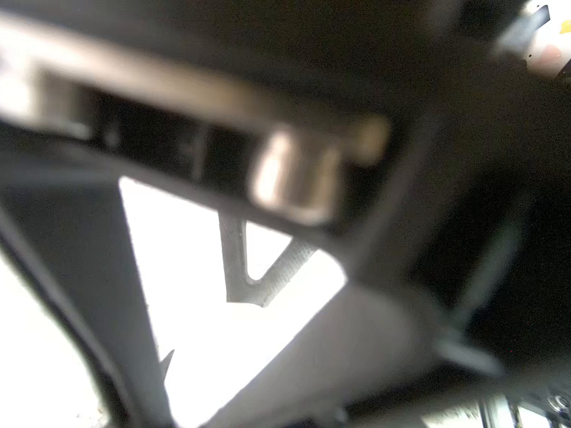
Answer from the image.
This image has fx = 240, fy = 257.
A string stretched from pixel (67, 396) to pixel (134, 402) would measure 29.7 centimetres.
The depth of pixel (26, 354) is 24.4 centimetres.
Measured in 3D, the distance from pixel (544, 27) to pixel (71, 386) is 38.4 centimetres.
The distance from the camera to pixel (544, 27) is 4.5 centimetres.
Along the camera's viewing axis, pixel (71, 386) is 22.5 centimetres out.
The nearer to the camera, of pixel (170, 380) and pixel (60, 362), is pixel (170, 380).
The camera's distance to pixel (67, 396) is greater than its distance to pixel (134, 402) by 17.2 centimetres.
